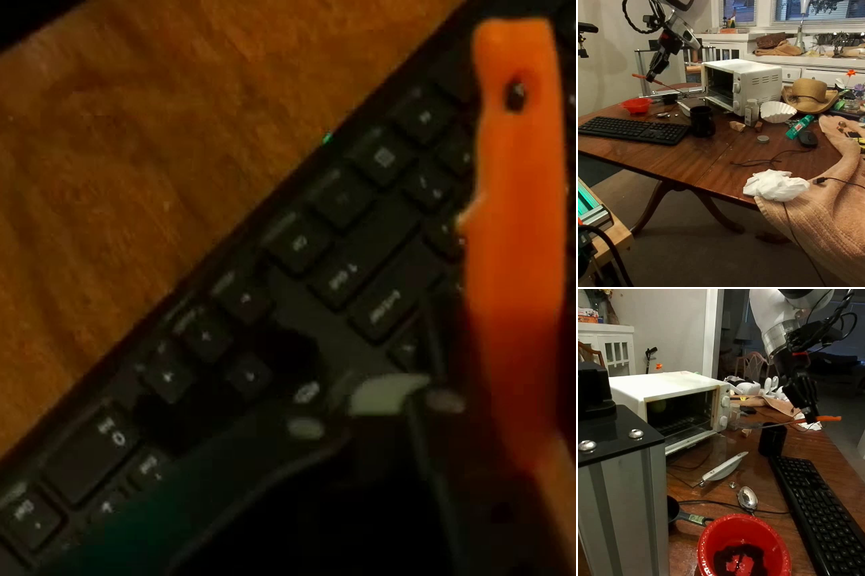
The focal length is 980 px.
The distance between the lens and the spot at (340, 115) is 39.8 cm.
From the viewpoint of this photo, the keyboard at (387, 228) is 36.5 cm away.
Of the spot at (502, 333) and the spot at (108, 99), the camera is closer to the spot at (502, 333).
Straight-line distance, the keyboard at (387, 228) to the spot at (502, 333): 21.3 cm.
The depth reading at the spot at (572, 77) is 38.5 cm.
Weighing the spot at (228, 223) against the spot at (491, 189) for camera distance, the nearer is the spot at (491, 189).
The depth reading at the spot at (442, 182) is 37.1 cm.
